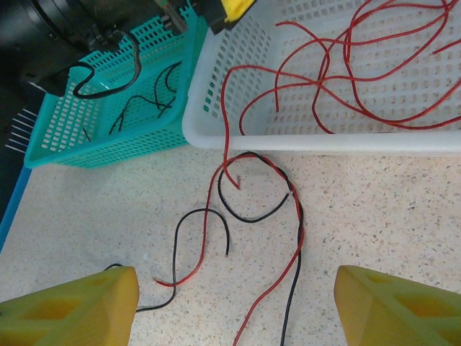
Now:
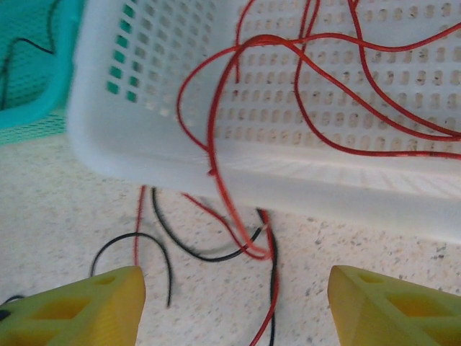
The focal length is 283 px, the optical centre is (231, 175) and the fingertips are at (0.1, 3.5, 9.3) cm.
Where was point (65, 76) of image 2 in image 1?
[181, 103]
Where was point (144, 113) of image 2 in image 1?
[221, 124]
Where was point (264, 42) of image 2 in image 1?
[295, 84]
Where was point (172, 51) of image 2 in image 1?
[238, 92]
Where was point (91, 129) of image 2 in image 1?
[194, 127]
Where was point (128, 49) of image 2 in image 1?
[215, 89]
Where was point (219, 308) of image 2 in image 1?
[262, 258]
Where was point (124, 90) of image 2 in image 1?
[211, 110]
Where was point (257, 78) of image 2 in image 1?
[290, 108]
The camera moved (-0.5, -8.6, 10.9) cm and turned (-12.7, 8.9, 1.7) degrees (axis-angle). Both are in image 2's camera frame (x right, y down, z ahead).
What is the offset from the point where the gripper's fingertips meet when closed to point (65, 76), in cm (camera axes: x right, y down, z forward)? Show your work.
Match in image 1: (181, 103)
Lens distortion: small
With the camera's turn undone = (181, 103) rotated by (12.7, -8.9, -1.7) degrees = (124, 28)
Shift in x = 124 - 65 = 59 px
Pixels from centre = 124 - 231 = -107 px
Depth = (focal length * move right - pixels from centre * move ahead) / shift = (283 * (-0.5) - (-107) * 10.9) / 59 = (-141.5 - (-1166.3)) / 59 = 1024.8 / 59 = 17.4 cm
Right of the camera ≈ -10.3 cm
Down from the camera ≈ -6.2 cm
Offset = (right, down, depth) - fingertips = (-10.3, -6.2, 17.4) - (0.1, 3.5, 9.3) = (-10.4, -9.7, 8.1) cm
If I closed now, would that point be between the fingertips? no
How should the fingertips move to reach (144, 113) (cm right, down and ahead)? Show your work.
Match in image 1: (221, 124)
Lens distortion: small
With the camera's turn undone = (221, 124) rotated by (12.7, -8.9, -1.7) degrees = (171, 55)
Shift in y = 55 - 113 = -58 px
Pixels from centre = 55 - 175 = -120 px
Depth = (focal length * move down - pixels from centre * move ahead) / shift = (283 * (-8.6) - (-120) * 10.9) / (-58) = (-2433.8 - (-1308)) / (-58) = -1125.8 / (-58) = 19.4 cm
Right of the camera = (x - centre x) * depth / focal length = (144 - 231) * 19.4 / 283 = -6.0 cm
Down from the camera = (y - centre y) * depth / focal length = (113 - 175) * 19.4 / 283 = -4.3 cm
Offset = (right, down, depth) - fingertips = (-6.0, -4.3, 19.4) - (0.1, 3.5, 9.3) = (-6.1, -7.8, 10.1) cm
If I closed now, would that point be between the fingertips? no
